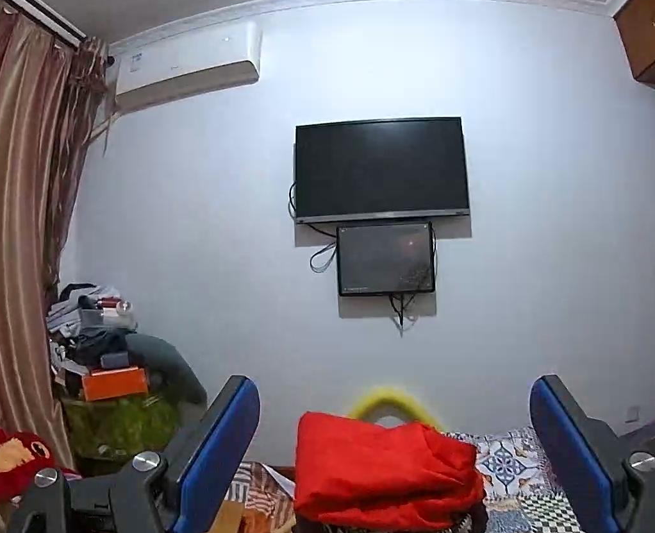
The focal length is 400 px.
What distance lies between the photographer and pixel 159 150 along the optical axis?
1.83 meters

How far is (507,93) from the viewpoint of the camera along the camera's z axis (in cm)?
156.2

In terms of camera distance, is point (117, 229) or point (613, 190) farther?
point (117, 229)

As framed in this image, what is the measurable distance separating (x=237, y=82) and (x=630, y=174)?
1.99 m

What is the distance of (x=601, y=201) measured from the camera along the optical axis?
1.48 m

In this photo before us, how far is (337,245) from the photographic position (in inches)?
63.41

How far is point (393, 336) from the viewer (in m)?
1.63

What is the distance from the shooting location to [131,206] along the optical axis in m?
1.84

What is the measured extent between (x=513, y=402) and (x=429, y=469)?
136.5cm

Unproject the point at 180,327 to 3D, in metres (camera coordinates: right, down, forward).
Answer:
(-0.710, 0.282, 1.775)

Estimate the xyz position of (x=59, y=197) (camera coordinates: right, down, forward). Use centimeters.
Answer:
(-141.8, -35.5, 168.6)

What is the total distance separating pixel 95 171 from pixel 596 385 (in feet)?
9.32

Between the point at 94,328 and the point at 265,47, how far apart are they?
60.10 inches

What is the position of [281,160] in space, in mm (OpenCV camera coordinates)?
(-214, -474, 1718)

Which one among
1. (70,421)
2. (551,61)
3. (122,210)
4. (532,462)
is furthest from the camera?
(122,210)

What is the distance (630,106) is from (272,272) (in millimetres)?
1986

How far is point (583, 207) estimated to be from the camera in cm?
149.9

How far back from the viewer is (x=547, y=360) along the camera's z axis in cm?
152.1

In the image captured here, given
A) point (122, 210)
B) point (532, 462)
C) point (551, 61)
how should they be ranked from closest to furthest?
1. point (532, 462)
2. point (551, 61)
3. point (122, 210)

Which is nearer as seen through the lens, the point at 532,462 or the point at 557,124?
the point at 532,462

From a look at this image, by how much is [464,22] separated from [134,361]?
214.5 cm

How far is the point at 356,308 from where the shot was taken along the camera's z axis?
65.20 inches

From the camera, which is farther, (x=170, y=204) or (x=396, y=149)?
(x=170, y=204)
